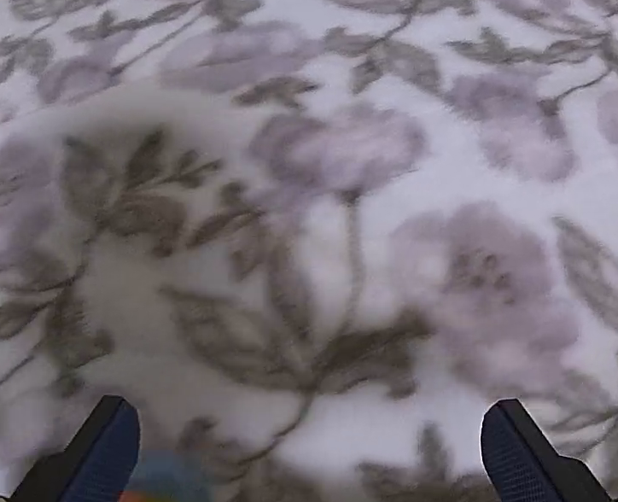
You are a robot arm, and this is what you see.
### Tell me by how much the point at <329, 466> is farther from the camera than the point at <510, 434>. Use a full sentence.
How much farther the point at <329, 466> is than the point at <510, 434> from the camera: 2.8 in.

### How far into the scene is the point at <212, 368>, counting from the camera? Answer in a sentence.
The camera's distance to the point at <212, 368> comes out to 7.0 in.

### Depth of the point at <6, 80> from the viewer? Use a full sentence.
Relative to the camera, the point at <6, 80> sits at a depth of 10.3 in.

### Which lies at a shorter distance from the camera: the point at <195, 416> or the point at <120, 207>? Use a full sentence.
Comparing how far the point at <195, 416> and the point at <120, 207> are from the camera, the nearer is the point at <195, 416>.

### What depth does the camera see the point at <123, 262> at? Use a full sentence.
The z-distance from the camera to the point at <123, 262> is 7.8 in.

